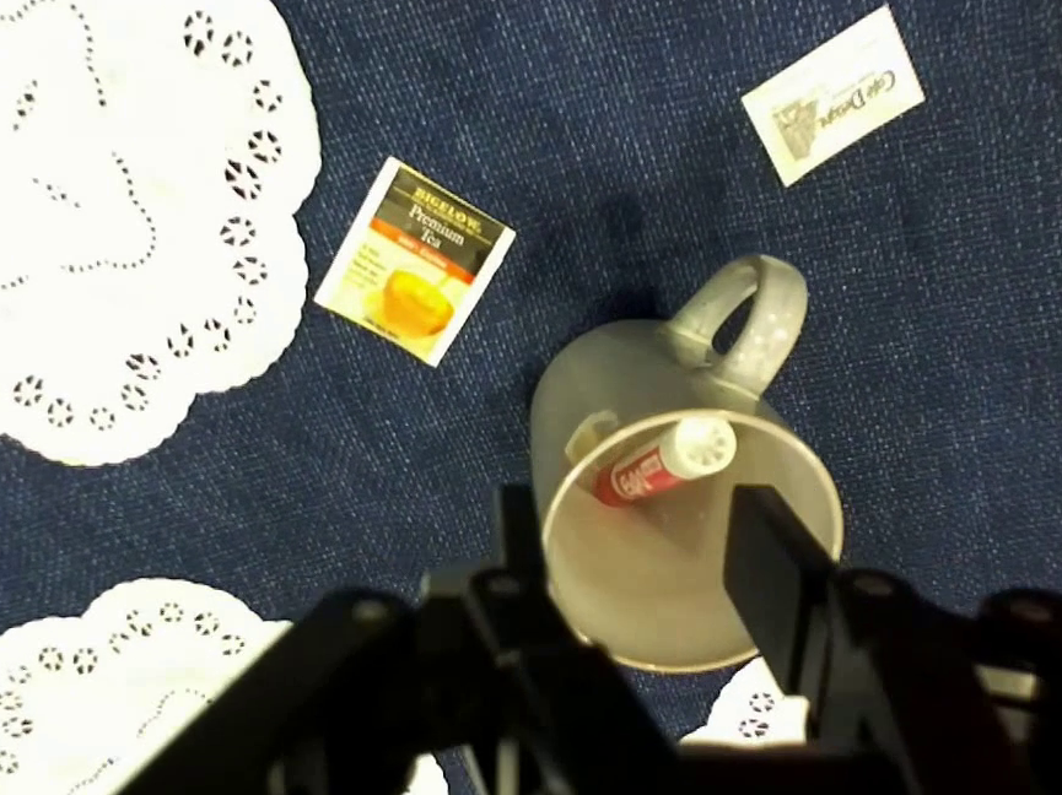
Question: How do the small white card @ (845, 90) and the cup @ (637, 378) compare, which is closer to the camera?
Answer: The cup is closer.

